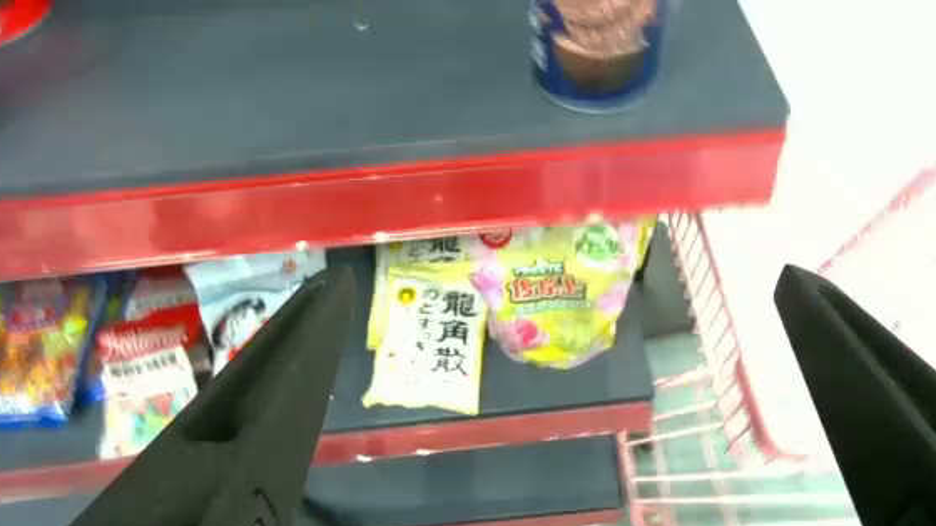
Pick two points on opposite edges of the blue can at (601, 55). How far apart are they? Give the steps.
Physical span ≈ 6.0 cm
Endpoints: (532, 55), (659, 55)
Span in pixels = 659 - 532 = 127 px
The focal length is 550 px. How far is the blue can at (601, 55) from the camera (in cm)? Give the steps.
Depth = focal length · physical span / span in pixels = 550 · 6.0 / 127 = 26.0 cm
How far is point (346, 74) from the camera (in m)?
0.299
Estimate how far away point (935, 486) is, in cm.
7.5
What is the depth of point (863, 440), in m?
0.093
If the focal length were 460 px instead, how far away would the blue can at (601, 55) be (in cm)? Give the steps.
Depth = focal length · physical span / span in pixels = 460 · 6.0 / 127 = 21.7 cm
